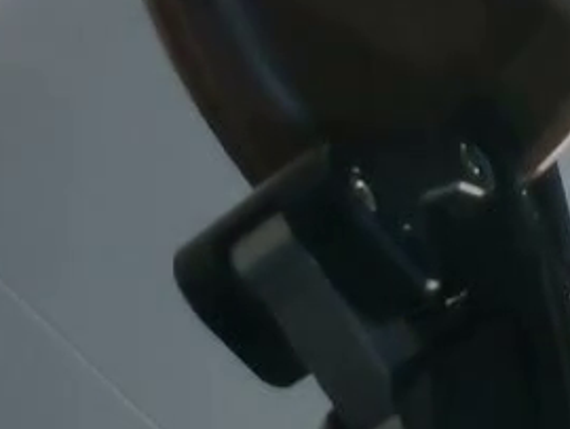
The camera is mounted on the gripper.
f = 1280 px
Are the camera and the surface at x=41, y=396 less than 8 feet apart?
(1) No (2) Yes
(2) Yes
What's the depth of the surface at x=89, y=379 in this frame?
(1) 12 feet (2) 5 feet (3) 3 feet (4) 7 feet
(2) 5 feet
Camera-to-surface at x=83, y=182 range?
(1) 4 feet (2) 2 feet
(1) 4 feet
